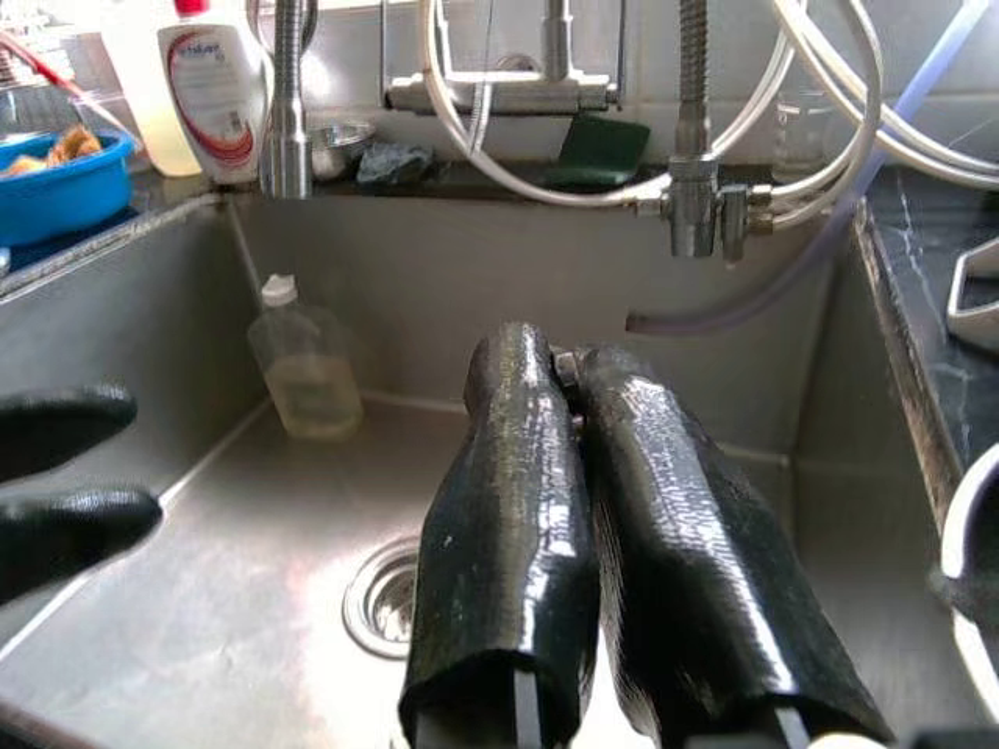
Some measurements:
Quick check: width of the small bottle at 297,339? Use inches. Leave out the unit.
3.2
